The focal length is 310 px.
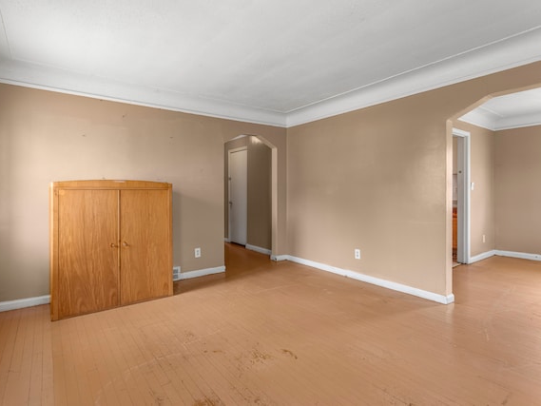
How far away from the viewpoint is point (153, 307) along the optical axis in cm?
313

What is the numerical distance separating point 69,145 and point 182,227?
1.63 m

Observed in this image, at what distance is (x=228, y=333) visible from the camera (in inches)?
102

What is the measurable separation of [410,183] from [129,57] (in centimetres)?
326

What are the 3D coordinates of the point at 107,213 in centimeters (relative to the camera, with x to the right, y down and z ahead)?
(-166, 11, 306)

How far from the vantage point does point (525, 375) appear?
206 centimetres

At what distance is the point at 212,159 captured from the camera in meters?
4.39

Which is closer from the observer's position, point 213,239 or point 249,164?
point 213,239

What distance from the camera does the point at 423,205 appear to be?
138 inches

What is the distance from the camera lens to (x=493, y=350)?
7.77 ft

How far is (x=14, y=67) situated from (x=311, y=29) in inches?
114

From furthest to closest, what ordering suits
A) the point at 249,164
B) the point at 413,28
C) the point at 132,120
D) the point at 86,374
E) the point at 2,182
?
the point at 249,164, the point at 132,120, the point at 2,182, the point at 413,28, the point at 86,374

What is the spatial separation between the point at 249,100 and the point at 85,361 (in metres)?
3.50

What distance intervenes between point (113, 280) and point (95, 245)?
15.9 inches

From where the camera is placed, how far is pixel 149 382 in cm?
191

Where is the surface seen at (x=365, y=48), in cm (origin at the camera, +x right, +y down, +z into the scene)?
(84, -137, 273)

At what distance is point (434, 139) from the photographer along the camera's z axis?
3.36m

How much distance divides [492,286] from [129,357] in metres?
4.19

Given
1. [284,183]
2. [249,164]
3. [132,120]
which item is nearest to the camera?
[132,120]

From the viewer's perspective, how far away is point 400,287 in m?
3.72

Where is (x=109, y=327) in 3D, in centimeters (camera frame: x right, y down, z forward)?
(-142, 110, 265)

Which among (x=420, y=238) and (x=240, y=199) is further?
(x=240, y=199)
